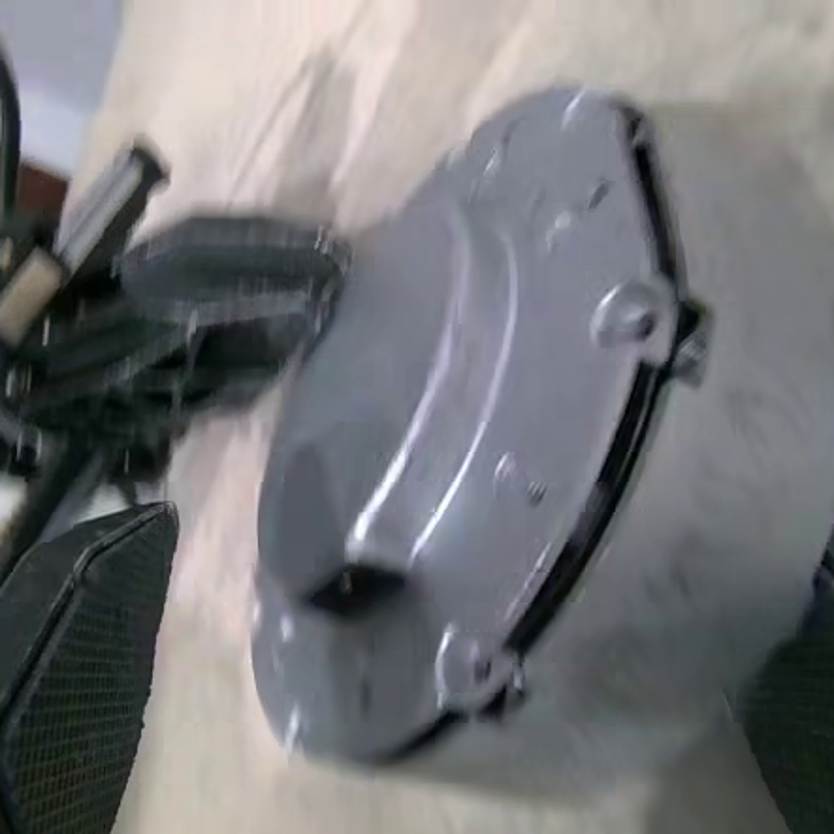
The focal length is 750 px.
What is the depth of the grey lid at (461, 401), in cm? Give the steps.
Physical span ≈ 8.0 cm
Opposite edges: (297, 742), (608, 98)
Span in pixels = sqrt((608 - 297)^2 + (742 - 98)^2) = 715 px
Depth = focal length * physical span / span in pixels = 750 * 8.0 / 715 = 8.4 cm
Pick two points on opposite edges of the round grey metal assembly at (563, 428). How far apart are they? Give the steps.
Physical span ≈ 6.8 cm
Opposite edges: (499, 770), (625, 106)
Span in pixels = sqrt((625 - 499)^2 + (770 - 106)^2) = 676 px
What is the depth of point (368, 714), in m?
0.079
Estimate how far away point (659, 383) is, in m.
0.063
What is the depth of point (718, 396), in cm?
6.5
